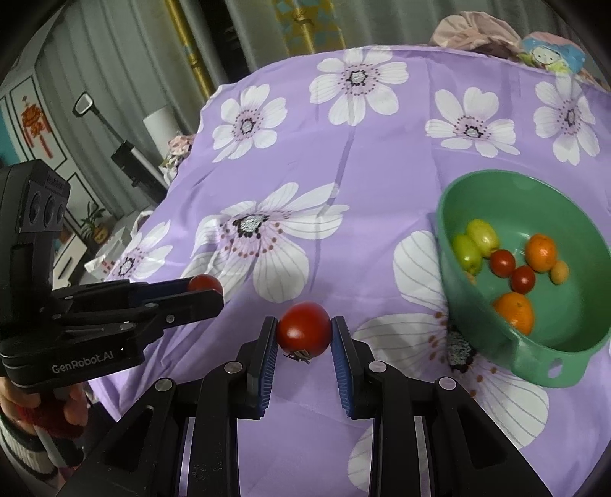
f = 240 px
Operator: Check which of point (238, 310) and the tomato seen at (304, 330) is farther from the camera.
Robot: point (238, 310)
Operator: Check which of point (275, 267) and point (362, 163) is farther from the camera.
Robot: point (362, 163)
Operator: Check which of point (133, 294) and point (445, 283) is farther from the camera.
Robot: point (445, 283)
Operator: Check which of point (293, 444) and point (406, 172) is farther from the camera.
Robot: point (406, 172)
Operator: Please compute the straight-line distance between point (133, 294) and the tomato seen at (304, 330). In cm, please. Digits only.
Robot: 12.2
